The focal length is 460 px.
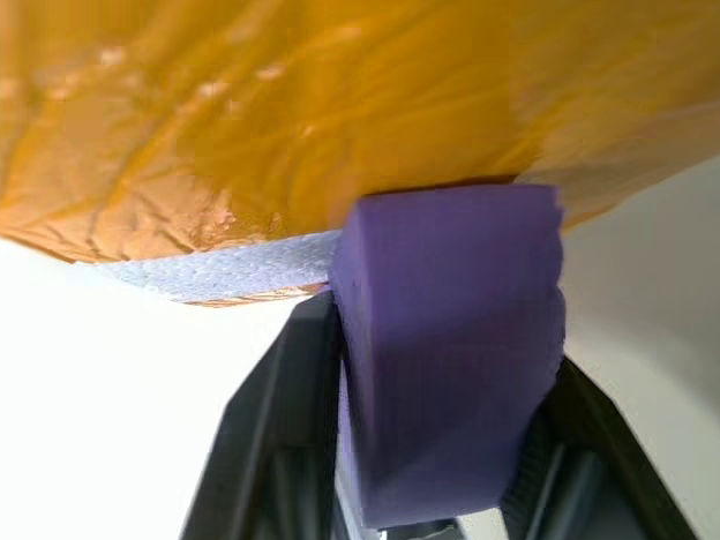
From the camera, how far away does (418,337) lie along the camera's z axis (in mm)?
62

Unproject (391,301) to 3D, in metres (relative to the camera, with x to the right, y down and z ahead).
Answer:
(0.004, 0.004, 0.061)

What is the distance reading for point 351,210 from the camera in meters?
0.067

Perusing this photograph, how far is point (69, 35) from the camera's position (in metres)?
0.036

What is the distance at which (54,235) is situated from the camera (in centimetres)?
7.1

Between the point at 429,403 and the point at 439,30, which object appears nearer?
the point at 439,30

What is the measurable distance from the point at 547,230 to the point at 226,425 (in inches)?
2.05

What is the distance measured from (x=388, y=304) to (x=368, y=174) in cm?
1.7

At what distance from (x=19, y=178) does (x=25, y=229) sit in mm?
15

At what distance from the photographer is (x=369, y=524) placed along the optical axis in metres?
0.075

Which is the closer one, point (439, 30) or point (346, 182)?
point (439, 30)

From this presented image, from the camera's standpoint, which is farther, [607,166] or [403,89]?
[607,166]

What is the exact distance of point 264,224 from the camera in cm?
7.2

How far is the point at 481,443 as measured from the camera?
0.223ft

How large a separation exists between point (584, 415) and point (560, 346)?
1.0cm

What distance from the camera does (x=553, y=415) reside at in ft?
0.210

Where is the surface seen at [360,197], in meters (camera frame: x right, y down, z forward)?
(0.000, -0.010, 0.064)

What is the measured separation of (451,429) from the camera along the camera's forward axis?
67 mm

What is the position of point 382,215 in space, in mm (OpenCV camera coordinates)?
(3, -7, 60)

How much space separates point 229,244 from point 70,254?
1.08 inches
